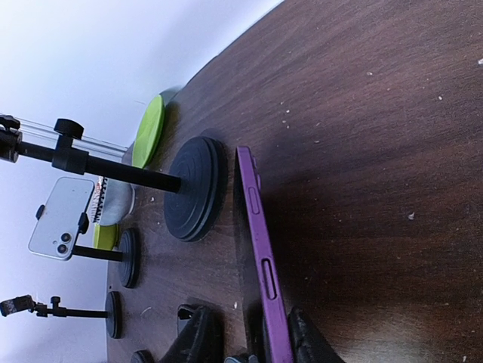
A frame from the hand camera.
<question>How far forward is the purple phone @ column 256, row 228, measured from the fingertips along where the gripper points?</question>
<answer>about 23 mm</answer>
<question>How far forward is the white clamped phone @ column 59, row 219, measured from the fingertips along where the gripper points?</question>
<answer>about 188 mm</answer>
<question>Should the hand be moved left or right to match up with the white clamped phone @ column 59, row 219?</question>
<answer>left</answer>
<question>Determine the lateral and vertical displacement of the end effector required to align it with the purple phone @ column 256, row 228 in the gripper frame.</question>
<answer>right by 3 mm, up by 28 mm</answer>
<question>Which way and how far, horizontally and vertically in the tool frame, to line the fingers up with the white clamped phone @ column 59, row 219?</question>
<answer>left by 269 mm, down by 86 mm</answer>
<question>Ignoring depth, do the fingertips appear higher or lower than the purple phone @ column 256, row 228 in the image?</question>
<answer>lower</answer>
